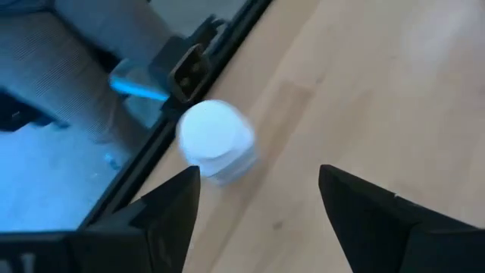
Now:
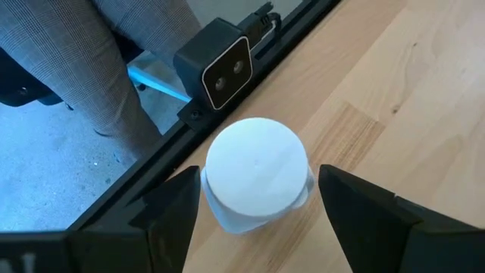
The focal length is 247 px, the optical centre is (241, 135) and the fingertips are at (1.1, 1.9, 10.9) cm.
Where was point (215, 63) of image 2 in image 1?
[180, 67]
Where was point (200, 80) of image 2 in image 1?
[171, 81]
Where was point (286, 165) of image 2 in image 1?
[232, 133]
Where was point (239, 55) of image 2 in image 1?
[194, 59]
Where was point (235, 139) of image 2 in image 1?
[196, 120]
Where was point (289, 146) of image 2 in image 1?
[231, 120]
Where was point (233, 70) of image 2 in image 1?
[192, 70]
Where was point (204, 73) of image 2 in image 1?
[174, 75]
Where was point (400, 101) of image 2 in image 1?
[322, 73]
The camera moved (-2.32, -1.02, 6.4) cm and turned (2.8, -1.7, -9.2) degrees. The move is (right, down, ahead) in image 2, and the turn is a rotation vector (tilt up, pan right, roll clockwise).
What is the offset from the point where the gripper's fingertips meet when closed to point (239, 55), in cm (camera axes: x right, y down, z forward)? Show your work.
Same point in image 1: (194, 59)
Lens distortion: small
Corrected for the turn = (194, 59) rotated by (-2.8, 1.7, 9.2) degrees = (214, 66)
Parallax in x = 214 - 239 = -25 px
Pixels from centre = 214 - 241 = -27 px
Depth = (focal length * move right - pixels from centre * move ahead) / parallax = (247 * (-2.32) - (-27) * 6.4) / (-25) = (-573.04 - (-172.8)) / (-25) = -400.24 / (-25) = 16.0 cm
Right of the camera = (x - centre x) * depth / focal length = (239 - 241) * 16.0 / 247 = -0.1 cm
Down from the camera = (y - centre y) * depth / focal length = (55 - 135) * 16.0 / 247 = -5.2 cm
From the fingertips = (right, down, depth) - fingertips = (-0.1, -5.2, 16.0) - (1.1, 1.9, 10.9) = (-1.2, -7.1, 5.1) cm
Would closing now pinch that exact spot? no
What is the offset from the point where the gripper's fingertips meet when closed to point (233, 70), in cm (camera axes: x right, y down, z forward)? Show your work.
Same point in image 1: (192, 70)
Lens distortion: small
Corrected for the turn = (192, 70) rotated by (-2.8, 1.7, 9.2) degrees = (210, 77)
Parallax in x = 210 - 233 = -23 px
Pixels from centre = 210 - 241 = -31 px
Depth = (focal length * move right - pixels from centre * move ahead) / parallax = (247 * (-2.32) - (-31) * 6.4) / (-23) = (-573.04 - (-198.4)) / (-23) = -374.64 / (-23) = 16.3 cm
Right of the camera = (x - centre x) * depth / focal length = (233 - 241) * 16.3 / 247 = -0.5 cm
Down from the camera = (y - centre y) * depth / focal length = (70 - 135) * 16.3 / 247 = -4.3 cm
From the fingertips = (right, down, depth) - fingertips = (-0.5, -4.3, 16.3) - (1.1, 1.9, 10.9) = (-1.6, -6.2, 5.4) cm
Would closing now pinch that exact spot? no
